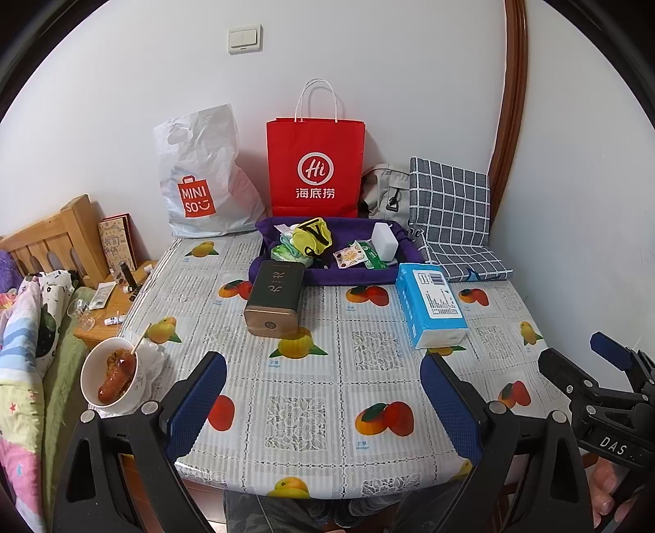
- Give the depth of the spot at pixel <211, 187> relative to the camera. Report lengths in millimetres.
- Somewhere near 480 mm.
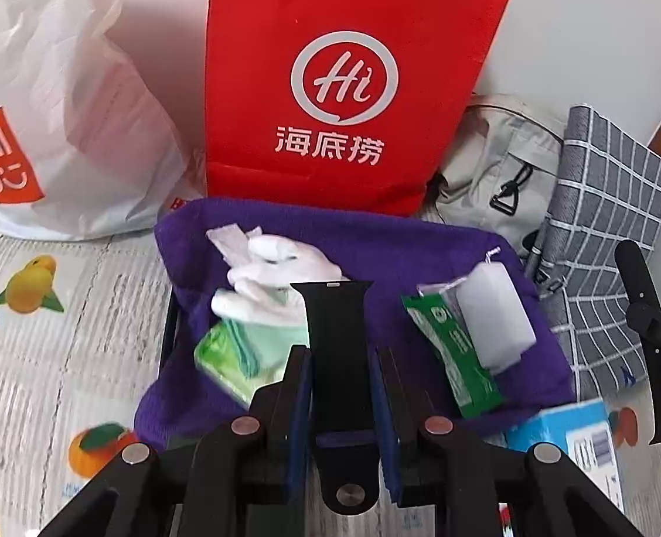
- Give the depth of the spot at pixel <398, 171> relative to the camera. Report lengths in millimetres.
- Somewhere near 336 mm.
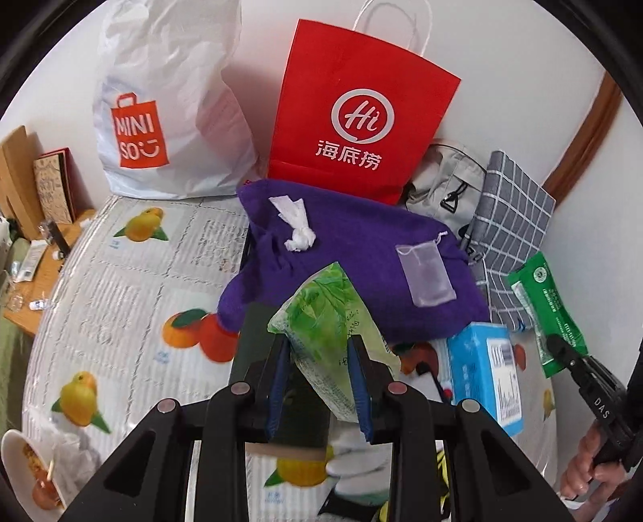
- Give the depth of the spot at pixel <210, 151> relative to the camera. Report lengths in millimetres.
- Somewhere near 252 mm.
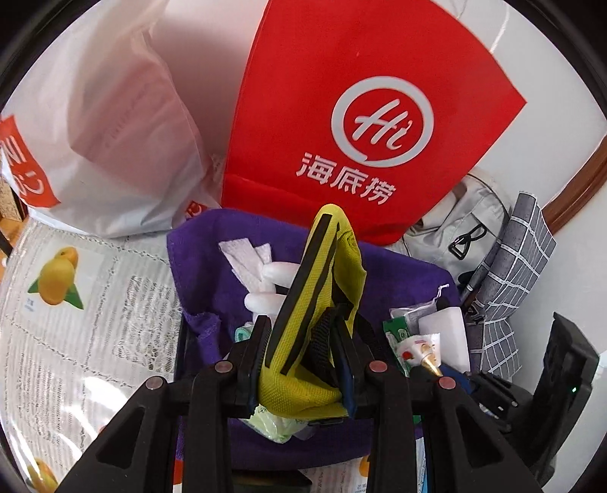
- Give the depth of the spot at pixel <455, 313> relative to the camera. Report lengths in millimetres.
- Somewhere near 212 mm.
